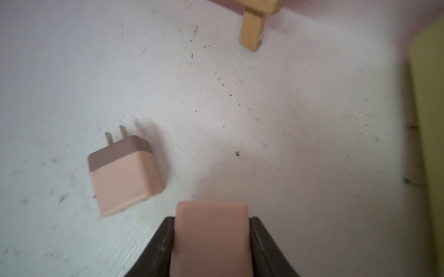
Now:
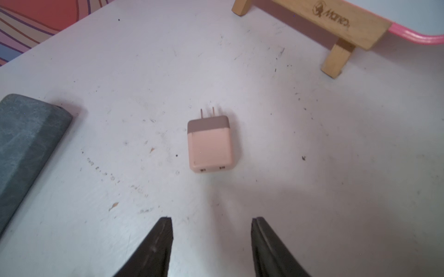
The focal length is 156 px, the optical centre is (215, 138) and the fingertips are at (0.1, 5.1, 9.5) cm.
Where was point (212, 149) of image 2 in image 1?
[124, 184]
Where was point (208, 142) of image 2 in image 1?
[118, 176]
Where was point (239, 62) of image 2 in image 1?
[149, 56]
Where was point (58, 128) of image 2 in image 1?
out of view
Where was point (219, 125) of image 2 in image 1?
[127, 150]
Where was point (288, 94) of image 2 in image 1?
[210, 82]
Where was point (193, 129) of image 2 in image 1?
[94, 166]
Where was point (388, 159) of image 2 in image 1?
[317, 128]
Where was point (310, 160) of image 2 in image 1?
[244, 153]
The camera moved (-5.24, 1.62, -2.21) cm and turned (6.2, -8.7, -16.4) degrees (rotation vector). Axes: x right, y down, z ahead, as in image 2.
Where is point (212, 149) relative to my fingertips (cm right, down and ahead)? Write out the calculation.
In image 1: (124, 184)
Lens distortion: small
With the camera's turn undone = (124, 184) rotated by (-6.2, 8.7, 16.4) degrees = (140, 175)
Shift in x = 140 - 212 = -72 px
Pixels from centre = 140 - 215 = -75 px
Depth = (focal length * move right - pixels from centre * move ahead) / shift = (156 * (-5.24) - (-75) * (-2.21)) / (-72) = (-817.44 - 165.75) / (-72) = -983.19 / (-72) = 13.7 cm
Right of the camera = (x - centre x) * depth / focal length = (212 - 215) * 13.7 / 156 = -0.3 cm
Down from the camera = (y - centre y) * depth / focal length = (149 - 138) * 13.7 / 156 = 1.0 cm
Offset = (right, down, depth) - fingertips = (-0.3, 1.0, 13.7) - (0.1, 5.1, 9.5) = (-0.4, -4.1, 4.2) cm
Would the fingertips close on that exact spot? no
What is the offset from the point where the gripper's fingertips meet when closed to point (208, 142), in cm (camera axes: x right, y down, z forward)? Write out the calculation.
In image 1: (118, 176)
Lens distortion: small
With the camera's turn undone = (118, 176) rotated by (-6.2, 8.7, 16.4) degrees = (138, 166)
Shift in x = 138 - 208 = -70 px
Pixels from centre = 138 - 215 = -77 px
Depth = (focal length * move right - pixels from centre * move ahead) / shift = (156 * (-5.24) - (-77) * (-2.21)) / (-70) = (-817.44 - 170.17) / (-70) = -987.61 / (-70) = 14.1 cm
Right of the camera = (x - centre x) * depth / focal length = (208 - 215) * 14.1 / 156 = -0.6 cm
Down from the camera = (y - centre y) * depth / focal length = (142 - 138) * 14.1 / 156 = 0.4 cm
Offset = (right, down, depth) - fingertips = (-0.6, 0.4, 14.1) - (0.1, 5.1, 9.5) = (-0.7, -4.7, 4.6) cm
Would the fingertips close on that exact spot? no
